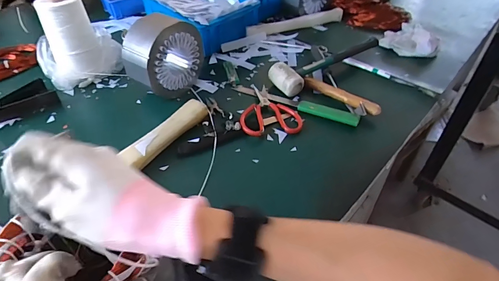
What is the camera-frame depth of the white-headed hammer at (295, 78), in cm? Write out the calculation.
Edges: (267, 74), (378, 44)
Physical size across the line of sight ≈ 25.0 cm
Size in pixels = √((378 − 267)² + (74 − 44)²) = 115 px
Focal length ≈ 320 px
Depth = focal length × physical size / size in pixels = 320 × 25.0 / 115 = 69.6 cm
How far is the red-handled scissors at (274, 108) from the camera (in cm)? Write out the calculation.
Edges: (251, 104), (298, 132)
Physical size across the line of sight ≈ 10.8 cm
Size in pixels = √((298 − 251)² + (132 − 104)²) = 55 px
Depth = focal length × physical size / size in pixels = 320 × 10.8 / 55 = 62.8 cm
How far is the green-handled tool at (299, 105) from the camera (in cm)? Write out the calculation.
Edges: (238, 85), (359, 122)
Physical size across the line of sight ≈ 25.5 cm
Size in pixels = √((359 − 238)² + (122 − 85)²) = 127 px
Depth = focal length × physical size / size in pixels = 320 × 25.5 / 127 = 64.3 cm
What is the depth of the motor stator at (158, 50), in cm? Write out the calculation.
Edges: (162, 13), (162, 97)
Physical size across the line of sight ≈ 16.6 cm
Size in pixels = 97 − 13 = 84 px
Depth = focal length × physical size / size in pixels = 320 × 16.6 / 84 = 63.2 cm
